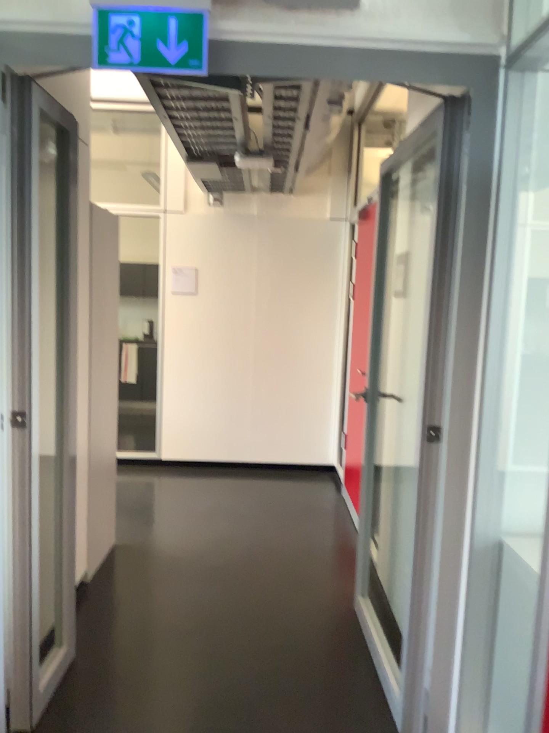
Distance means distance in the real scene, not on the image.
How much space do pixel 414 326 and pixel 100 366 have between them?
1597 millimetres

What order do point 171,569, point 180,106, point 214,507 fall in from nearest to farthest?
1. point 180,106
2. point 171,569
3. point 214,507

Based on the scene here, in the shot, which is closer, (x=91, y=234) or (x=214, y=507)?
(x=91, y=234)

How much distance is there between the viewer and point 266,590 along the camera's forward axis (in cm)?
310

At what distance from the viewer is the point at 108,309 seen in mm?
3244

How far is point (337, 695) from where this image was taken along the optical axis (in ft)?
7.50

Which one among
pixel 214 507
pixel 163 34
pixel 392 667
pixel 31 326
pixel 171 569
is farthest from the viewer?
pixel 214 507

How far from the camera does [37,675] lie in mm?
2100

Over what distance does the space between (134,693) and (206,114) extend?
2338mm

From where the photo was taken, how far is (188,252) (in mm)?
4988

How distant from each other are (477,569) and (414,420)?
60 cm

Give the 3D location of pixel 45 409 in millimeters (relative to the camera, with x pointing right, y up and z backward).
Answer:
(-793, -155, -2100)

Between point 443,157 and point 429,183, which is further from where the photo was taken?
point 429,183

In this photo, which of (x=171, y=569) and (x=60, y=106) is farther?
(x=171, y=569)

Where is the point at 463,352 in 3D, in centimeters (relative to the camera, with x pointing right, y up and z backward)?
(56, 4, -182)

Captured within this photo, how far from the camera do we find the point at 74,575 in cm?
241

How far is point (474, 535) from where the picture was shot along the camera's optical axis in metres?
1.86

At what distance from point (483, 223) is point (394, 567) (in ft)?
4.72

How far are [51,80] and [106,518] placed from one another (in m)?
2.37

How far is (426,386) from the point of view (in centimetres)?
195

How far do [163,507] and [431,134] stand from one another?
3091 millimetres

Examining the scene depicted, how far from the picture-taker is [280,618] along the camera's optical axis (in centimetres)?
282

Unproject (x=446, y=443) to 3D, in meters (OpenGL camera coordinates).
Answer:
(0.52, -0.24, -1.87)
